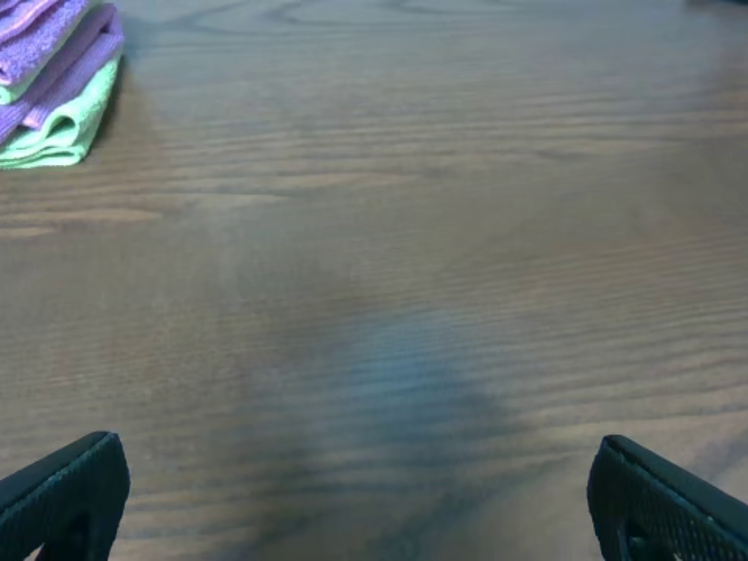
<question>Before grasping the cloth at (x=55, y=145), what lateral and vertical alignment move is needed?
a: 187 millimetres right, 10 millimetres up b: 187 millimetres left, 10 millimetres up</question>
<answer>b: 187 millimetres left, 10 millimetres up</answer>
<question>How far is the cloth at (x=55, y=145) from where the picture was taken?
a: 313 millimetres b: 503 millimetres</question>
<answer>a: 313 millimetres</answer>
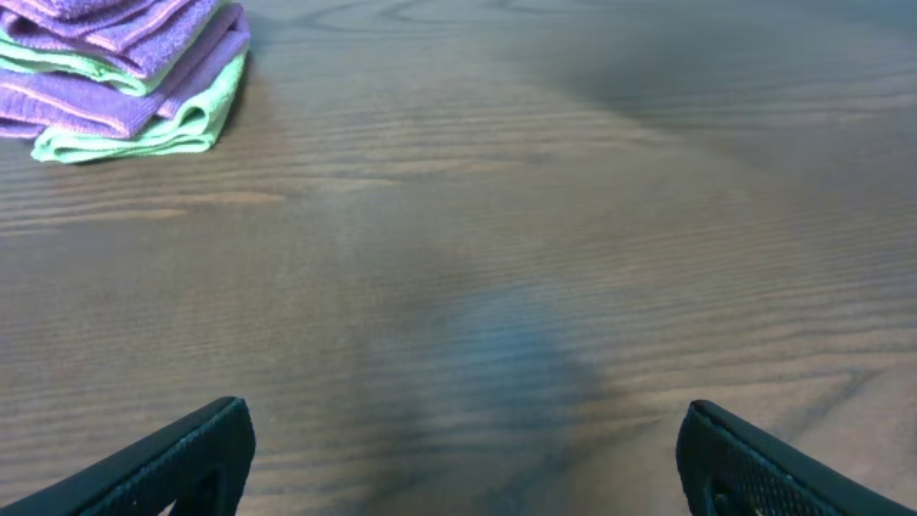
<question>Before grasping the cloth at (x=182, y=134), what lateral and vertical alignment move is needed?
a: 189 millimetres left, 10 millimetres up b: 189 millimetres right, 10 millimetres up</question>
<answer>a: 189 millimetres left, 10 millimetres up</answer>
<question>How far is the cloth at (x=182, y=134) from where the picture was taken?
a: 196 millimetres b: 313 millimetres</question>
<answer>b: 313 millimetres</answer>
